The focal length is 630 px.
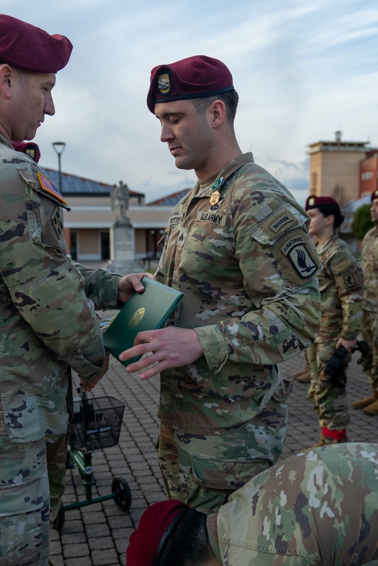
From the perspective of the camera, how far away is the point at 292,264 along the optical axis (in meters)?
2.24

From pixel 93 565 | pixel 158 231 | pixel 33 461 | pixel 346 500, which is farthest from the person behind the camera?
pixel 158 231

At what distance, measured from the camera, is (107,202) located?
53.2 metres

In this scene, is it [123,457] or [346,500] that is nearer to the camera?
[346,500]

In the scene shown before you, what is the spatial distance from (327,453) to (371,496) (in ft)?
0.58

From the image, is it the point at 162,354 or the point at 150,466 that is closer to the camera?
the point at 162,354

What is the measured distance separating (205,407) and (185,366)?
18cm

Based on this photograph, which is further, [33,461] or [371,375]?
[371,375]

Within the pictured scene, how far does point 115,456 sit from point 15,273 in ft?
12.9

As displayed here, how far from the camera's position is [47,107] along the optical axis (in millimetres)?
2229

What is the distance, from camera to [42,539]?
208cm

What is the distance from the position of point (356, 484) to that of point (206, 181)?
4.51 feet

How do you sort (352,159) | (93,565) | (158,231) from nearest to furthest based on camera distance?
(93,565)
(158,231)
(352,159)

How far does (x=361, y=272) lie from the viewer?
5.97 meters

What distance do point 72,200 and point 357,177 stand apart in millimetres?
35731

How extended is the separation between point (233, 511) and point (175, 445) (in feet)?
2.43

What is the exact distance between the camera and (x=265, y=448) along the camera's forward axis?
7.89 feet

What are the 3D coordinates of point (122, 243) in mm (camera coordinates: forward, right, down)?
(26014, -2730, -1576)

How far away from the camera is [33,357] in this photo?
2.06 m

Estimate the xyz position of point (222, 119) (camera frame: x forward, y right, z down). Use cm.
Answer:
(250, 13, -62)

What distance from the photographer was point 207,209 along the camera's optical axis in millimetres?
2457

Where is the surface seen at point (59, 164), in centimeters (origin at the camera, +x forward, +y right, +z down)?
(2533, -513, -465)

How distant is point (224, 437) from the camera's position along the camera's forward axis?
2361 mm
